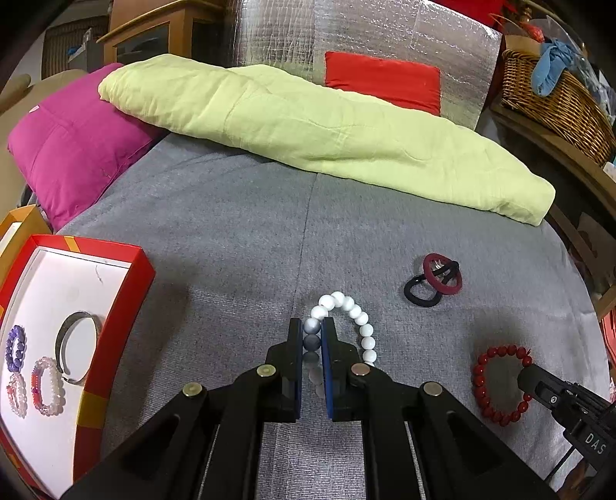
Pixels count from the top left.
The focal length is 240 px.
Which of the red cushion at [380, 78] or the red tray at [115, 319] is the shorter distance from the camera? In the comparison between the red cushion at [380, 78] and the red tray at [115, 319], the closer to the camera is the red tray.
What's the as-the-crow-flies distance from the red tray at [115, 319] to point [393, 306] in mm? As the crow flies, the red tray at [115, 319] to point [393, 306] is 206 mm.
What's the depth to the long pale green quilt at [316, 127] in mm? Judging by eye, the long pale green quilt at [316, 127] is 267 mm from the camera.
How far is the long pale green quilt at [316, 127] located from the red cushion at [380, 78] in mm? The distance of the long pale green quilt at [316, 127] from the red cushion at [380, 78] is about 575 mm.
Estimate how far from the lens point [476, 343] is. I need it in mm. Judging by eye, point [476, 343] is 154 mm from the camera.
